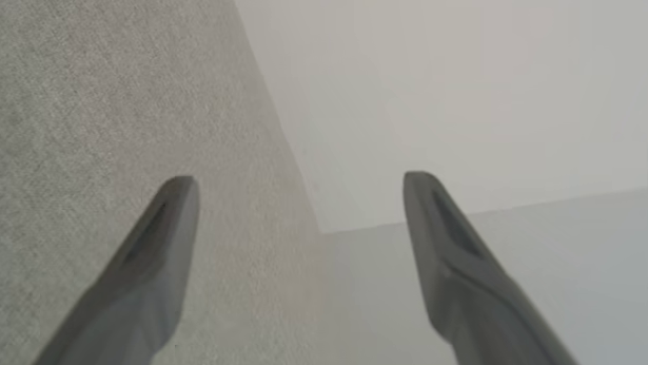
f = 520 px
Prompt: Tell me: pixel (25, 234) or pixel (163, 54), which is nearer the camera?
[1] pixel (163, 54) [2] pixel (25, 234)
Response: 2

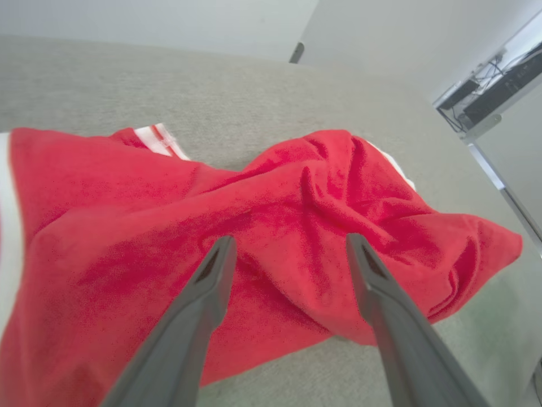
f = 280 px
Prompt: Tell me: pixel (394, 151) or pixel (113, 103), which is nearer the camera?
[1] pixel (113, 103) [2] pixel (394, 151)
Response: 1

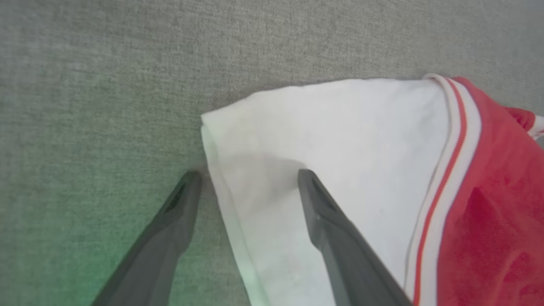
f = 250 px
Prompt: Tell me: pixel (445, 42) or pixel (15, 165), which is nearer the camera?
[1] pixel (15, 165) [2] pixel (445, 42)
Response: 1

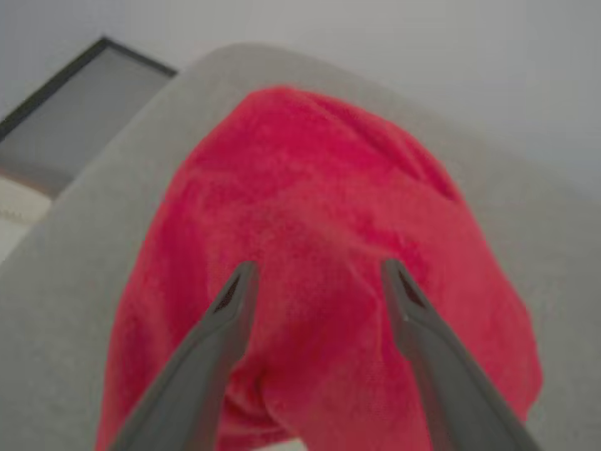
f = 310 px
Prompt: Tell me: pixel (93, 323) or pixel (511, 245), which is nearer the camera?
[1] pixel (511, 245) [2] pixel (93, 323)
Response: 2

